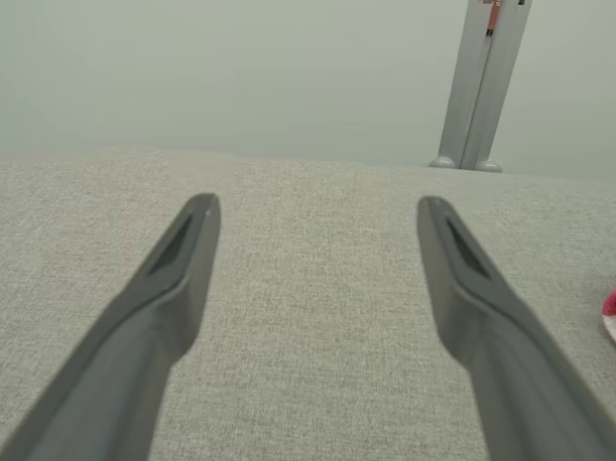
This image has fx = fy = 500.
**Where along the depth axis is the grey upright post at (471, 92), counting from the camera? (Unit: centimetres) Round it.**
68 centimetres.

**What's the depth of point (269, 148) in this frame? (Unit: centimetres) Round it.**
75 centimetres.

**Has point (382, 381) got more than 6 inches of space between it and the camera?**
Yes.

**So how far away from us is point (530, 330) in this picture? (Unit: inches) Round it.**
3 inches.

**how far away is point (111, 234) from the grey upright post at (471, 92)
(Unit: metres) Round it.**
0.55 metres.

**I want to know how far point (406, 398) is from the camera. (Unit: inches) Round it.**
9 inches.

